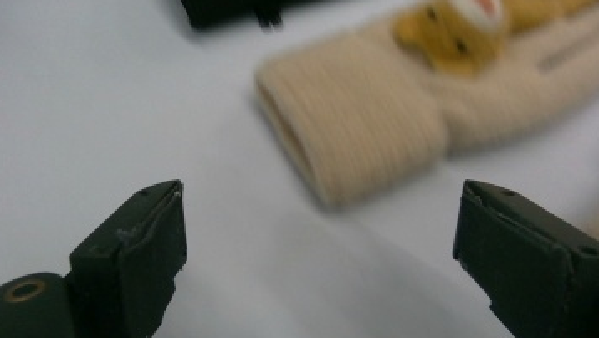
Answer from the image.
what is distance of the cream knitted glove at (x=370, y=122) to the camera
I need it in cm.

13.7 cm

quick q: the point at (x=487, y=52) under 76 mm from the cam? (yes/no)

no

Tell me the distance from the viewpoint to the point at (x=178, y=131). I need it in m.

0.162 m

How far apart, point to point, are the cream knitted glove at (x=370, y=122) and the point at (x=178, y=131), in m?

0.084 m

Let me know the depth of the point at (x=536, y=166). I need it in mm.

147 mm

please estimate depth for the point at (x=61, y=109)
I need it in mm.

169 mm

